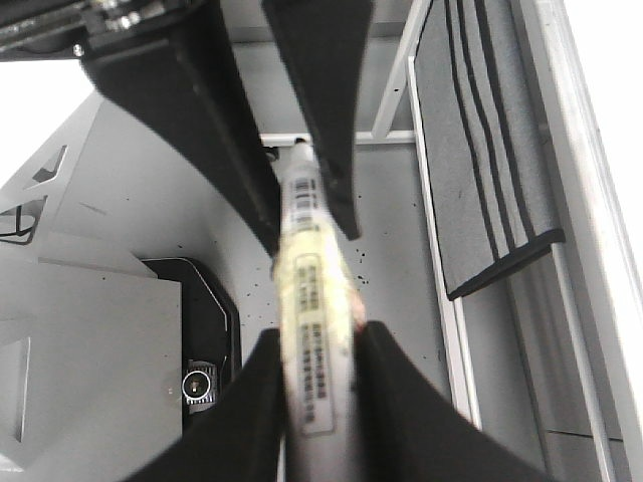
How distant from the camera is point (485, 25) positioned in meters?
0.51

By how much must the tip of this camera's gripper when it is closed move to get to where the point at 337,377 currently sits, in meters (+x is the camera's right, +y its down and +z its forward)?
(0.001, -0.005, -0.028)

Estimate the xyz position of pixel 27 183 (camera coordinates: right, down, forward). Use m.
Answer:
(-0.276, -0.044, 0.460)

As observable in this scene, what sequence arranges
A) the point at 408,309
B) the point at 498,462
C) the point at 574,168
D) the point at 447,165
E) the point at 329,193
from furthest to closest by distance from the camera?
the point at 408,309
the point at 447,165
the point at 574,168
the point at 329,193
the point at 498,462

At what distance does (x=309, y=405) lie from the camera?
0.09 m

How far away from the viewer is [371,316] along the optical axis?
3.581 ft

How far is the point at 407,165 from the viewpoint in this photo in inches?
47.65

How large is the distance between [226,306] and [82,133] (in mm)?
597

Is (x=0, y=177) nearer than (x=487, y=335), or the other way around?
(x=0, y=177)

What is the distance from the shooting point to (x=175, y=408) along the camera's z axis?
0.81 meters

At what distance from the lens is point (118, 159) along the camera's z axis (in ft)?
3.87

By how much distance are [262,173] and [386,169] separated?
1.10 meters

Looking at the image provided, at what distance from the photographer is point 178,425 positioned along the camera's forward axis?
808 millimetres

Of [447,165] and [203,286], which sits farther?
[203,286]

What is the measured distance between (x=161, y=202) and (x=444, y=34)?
0.77m

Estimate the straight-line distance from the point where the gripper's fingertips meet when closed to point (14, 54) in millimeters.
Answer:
128

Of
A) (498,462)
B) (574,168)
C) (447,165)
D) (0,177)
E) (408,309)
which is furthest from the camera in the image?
(408,309)

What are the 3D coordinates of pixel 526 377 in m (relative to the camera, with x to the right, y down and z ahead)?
(0.425, 0.309, 1.045)

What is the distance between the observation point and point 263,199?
0.12 metres

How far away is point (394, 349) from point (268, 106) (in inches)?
47.53

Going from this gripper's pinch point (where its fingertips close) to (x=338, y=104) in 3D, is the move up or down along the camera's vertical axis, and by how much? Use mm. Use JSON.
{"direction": "up", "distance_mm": 59}

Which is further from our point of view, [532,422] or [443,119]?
[532,422]

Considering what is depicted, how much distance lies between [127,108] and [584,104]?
12.07 inches

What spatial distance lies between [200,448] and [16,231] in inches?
21.11

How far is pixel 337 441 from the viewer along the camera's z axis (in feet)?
0.26

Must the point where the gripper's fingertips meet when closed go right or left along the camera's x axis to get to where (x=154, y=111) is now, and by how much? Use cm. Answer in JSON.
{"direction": "left", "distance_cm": 3.6}

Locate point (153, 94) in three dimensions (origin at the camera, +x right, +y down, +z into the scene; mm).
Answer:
(-34, -27, 99)
